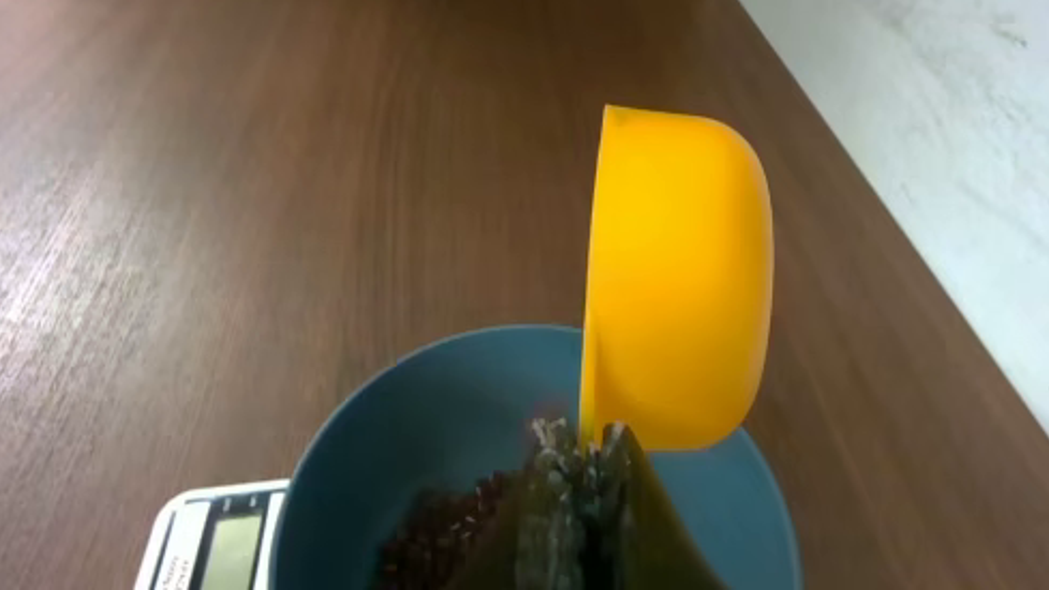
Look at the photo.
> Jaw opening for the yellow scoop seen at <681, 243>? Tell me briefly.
1.2 inches
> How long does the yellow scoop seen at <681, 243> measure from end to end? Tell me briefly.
Around 2.3 inches, longest side.
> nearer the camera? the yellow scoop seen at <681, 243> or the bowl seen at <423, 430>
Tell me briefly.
The yellow scoop is closer to the camera.
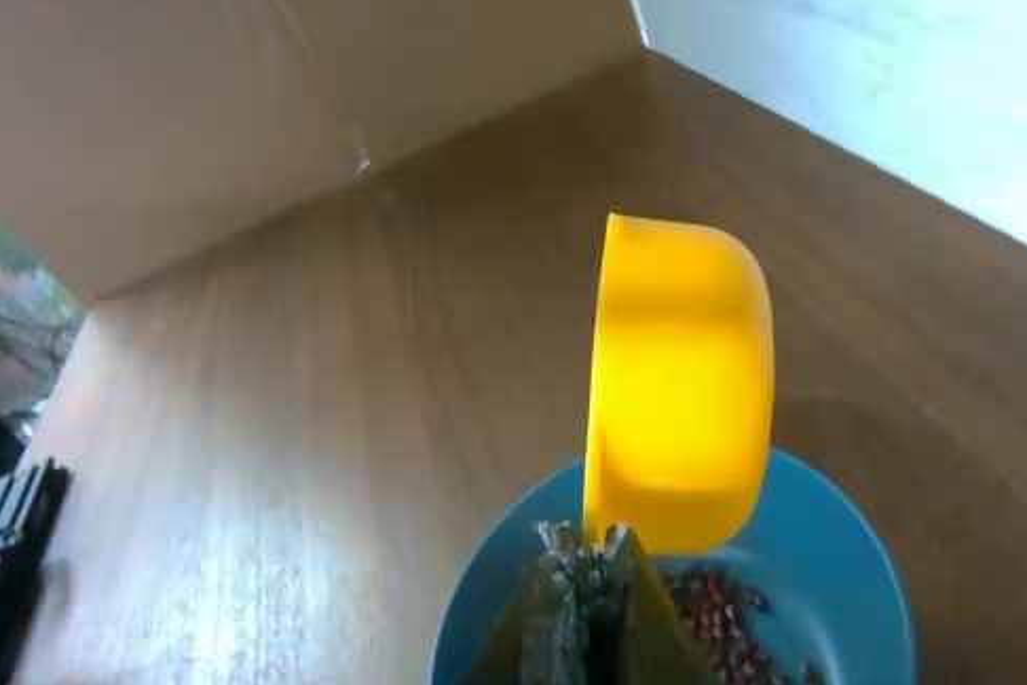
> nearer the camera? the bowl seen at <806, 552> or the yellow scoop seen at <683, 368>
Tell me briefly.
The yellow scoop is closer to the camera.
